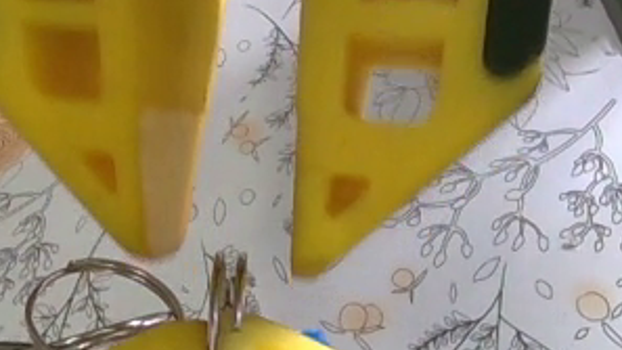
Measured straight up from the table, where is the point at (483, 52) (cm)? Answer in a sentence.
Its height is 17.5 cm.

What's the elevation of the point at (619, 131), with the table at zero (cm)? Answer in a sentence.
It's 0.0 cm up.

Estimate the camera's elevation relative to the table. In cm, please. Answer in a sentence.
It's 23.9 cm up.

